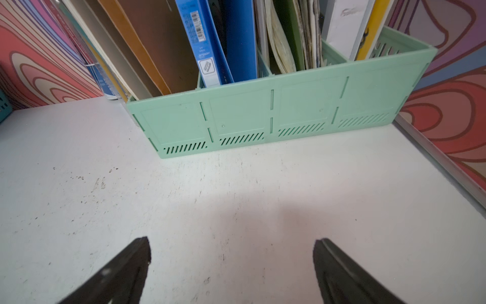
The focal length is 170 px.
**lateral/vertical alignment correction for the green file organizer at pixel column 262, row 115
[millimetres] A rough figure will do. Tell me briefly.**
Slide 30 millimeters right and 32 millimeters up.

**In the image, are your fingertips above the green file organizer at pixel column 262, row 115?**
No.

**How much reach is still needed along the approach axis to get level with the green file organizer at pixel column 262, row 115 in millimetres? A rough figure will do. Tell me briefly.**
The green file organizer at pixel column 262, row 115 is 143 millimeters ahead.

